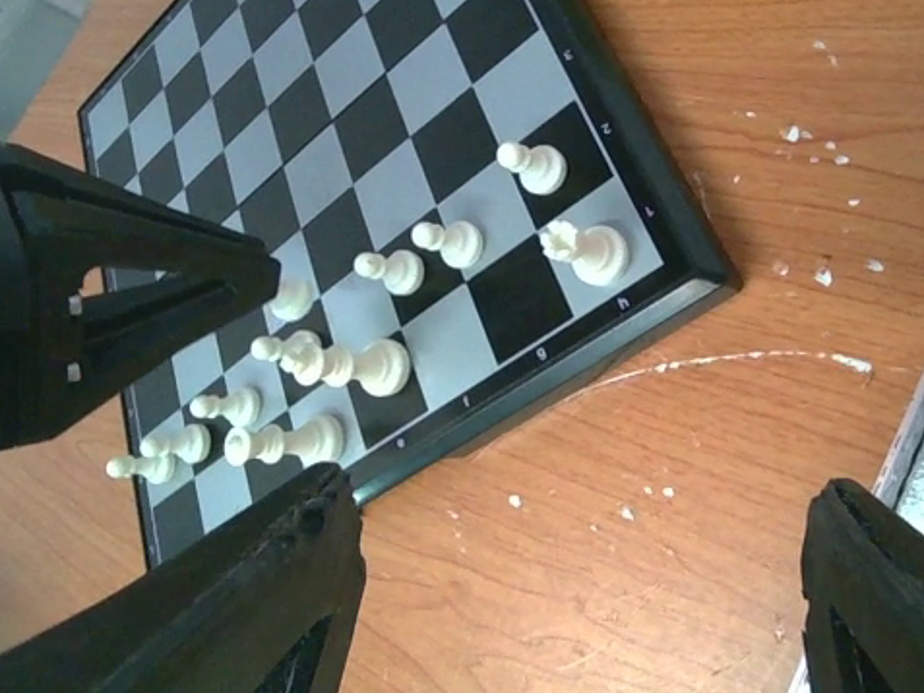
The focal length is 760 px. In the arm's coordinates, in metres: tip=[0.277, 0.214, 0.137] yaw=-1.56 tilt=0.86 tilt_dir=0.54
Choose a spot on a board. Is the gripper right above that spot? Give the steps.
Board: pixel (318, 103)
Where the gripper would land: (836, 460)
Gap right in the picture: about -0.191 m
Gap up in the picture: about 0.139 m
Picture right, in the arm's axes = (cos(yaw), sin(yaw)) = (cos(-1.56), sin(-1.56)) = (0.011, -1.000)
Picture up, in the arm's axes = (-sin(yaw), cos(yaw)) = (1.000, 0.011)
Move = gap right * picture right + gap up * picture up = -0.191 * (0.011, -1.000) + 0.139 * (1.000, 0.011) = (0.137, 0.193) m
New position = tip + move = (0.277, 0.214) + (0.137, 0.193) = (0.414, 0.407) m
Distance to move = sqrt(0.137^2 + 0.193^2) = 0.237 m
Lined up (within 0.02 m)? 0.237 >= 0.02, so no
